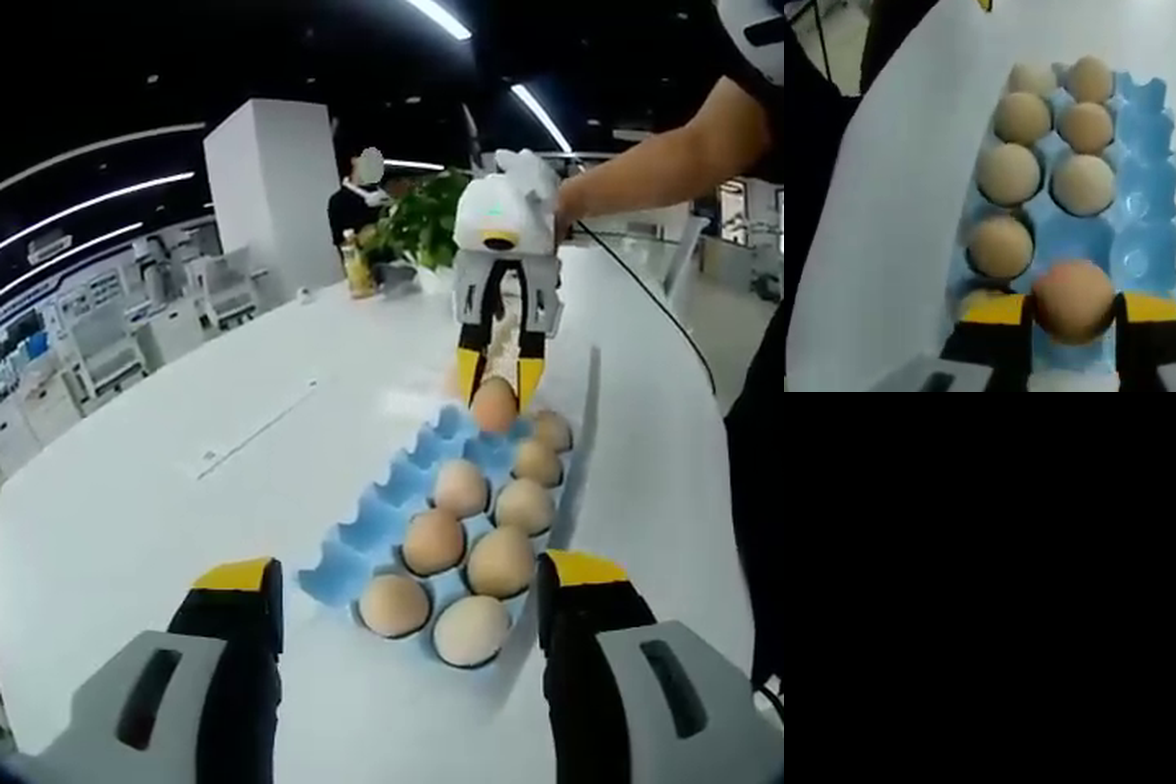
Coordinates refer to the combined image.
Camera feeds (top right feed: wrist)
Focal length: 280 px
Of the two, the blue egg tray located at (1157, 185) and the surface at (918, 161), which is closest to the camera?
The blue egg tray located at (1157, 185).
What is the depth value of the surface at (1095, 253)? [millimeters]
161 millimeters.
Estimate the distance from the camera to the surface at (988, 157). [millimeters]
178 millimeters.
Of the two, the surface at (1010, 60) and the surface at (912, 298), which is closest to the camera?
The surface at (912, 298).
Which is closer to where the photo was taken from, the surface at (877, 156) or the surface at (952, 222)?
The surface at (952, 222).
